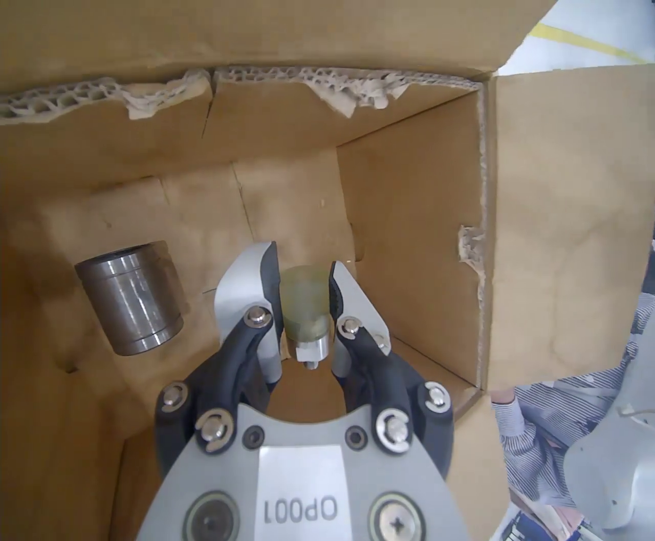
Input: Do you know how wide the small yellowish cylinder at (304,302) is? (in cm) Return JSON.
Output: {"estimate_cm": 2.1}
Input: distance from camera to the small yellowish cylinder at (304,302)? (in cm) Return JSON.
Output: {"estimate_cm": 11.0}
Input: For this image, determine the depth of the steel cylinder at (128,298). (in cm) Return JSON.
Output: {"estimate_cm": 16.0}
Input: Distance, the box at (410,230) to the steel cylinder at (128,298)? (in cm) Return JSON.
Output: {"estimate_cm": 22.1}
